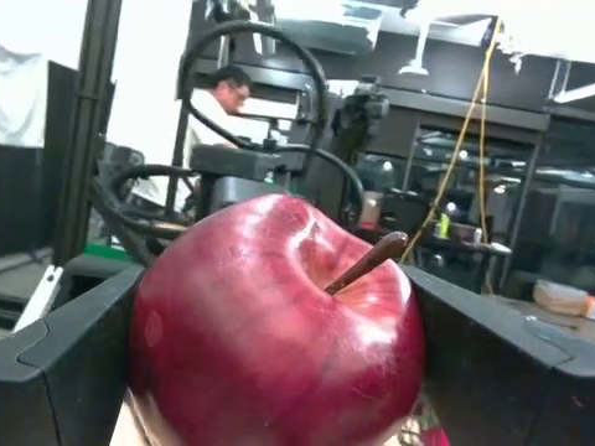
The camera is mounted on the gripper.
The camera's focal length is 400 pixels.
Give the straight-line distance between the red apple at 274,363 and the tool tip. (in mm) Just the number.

43

